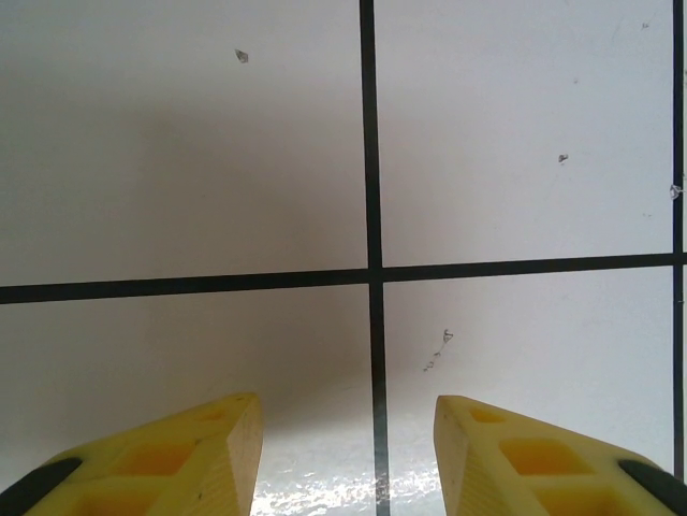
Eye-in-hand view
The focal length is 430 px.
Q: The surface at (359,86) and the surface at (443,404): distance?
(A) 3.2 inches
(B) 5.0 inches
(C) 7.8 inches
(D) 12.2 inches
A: (A) 3.2 inches
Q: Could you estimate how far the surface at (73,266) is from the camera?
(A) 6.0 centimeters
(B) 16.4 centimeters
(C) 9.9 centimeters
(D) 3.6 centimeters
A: (C) 9.9 centimeters
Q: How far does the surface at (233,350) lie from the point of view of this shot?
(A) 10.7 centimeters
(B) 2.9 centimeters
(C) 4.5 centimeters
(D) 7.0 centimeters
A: (A) 10.7 centimeters
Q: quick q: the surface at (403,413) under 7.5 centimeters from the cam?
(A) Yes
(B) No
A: (B) No
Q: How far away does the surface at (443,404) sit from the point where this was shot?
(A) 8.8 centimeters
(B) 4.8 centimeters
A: (A) 8.8 centimeters
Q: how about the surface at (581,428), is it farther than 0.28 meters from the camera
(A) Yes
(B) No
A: (B) No
